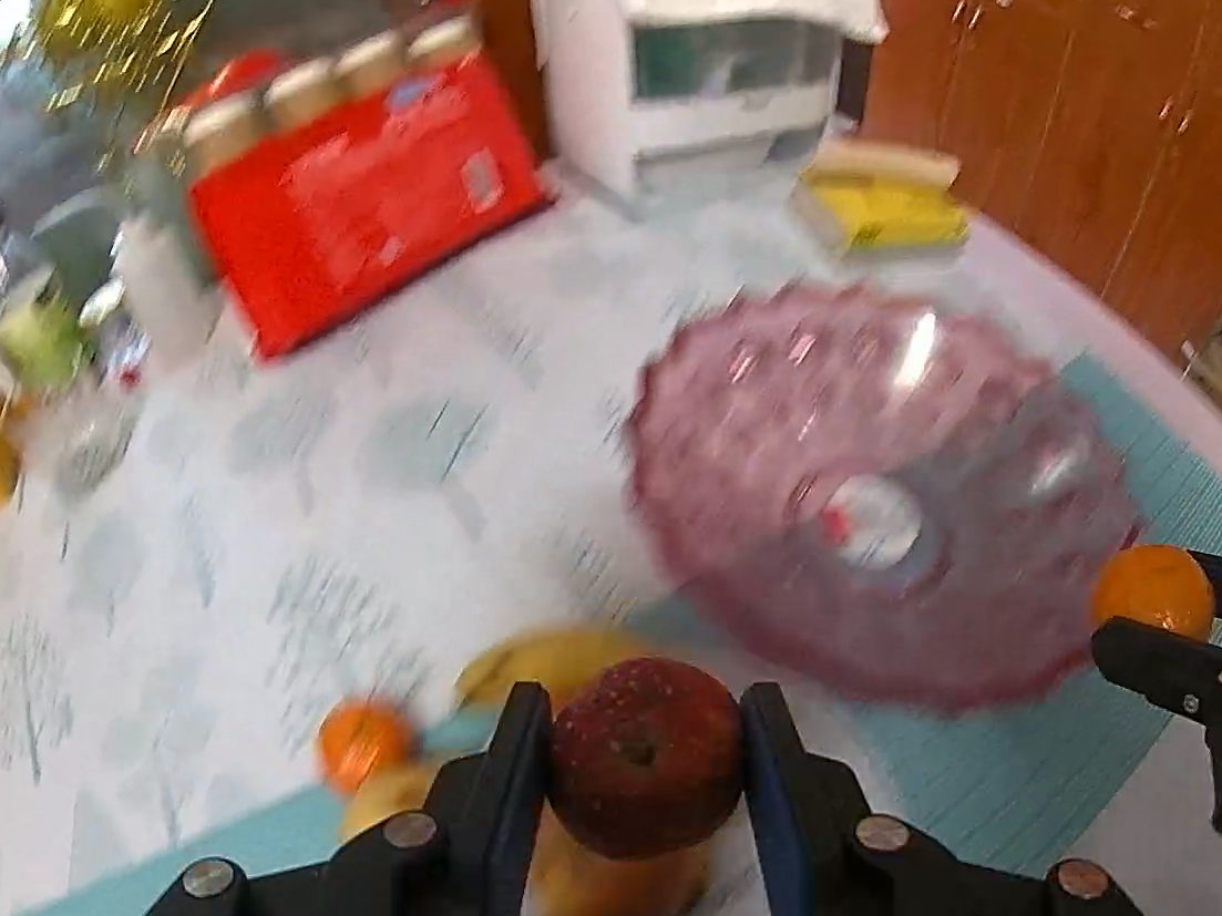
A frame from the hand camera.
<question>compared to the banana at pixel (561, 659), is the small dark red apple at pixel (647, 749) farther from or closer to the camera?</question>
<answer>closer</answer>
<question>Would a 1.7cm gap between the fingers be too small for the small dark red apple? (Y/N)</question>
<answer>Y</answer>
